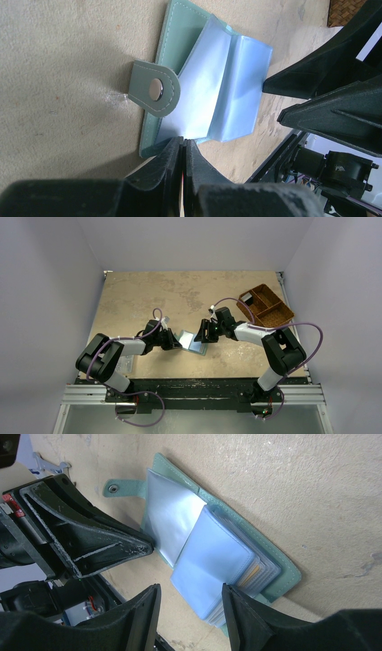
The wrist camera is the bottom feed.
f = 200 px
Measured sideways from the fingers, the position of the orange credit card at column 254, row 570 is 4.4 centimeters to the right.
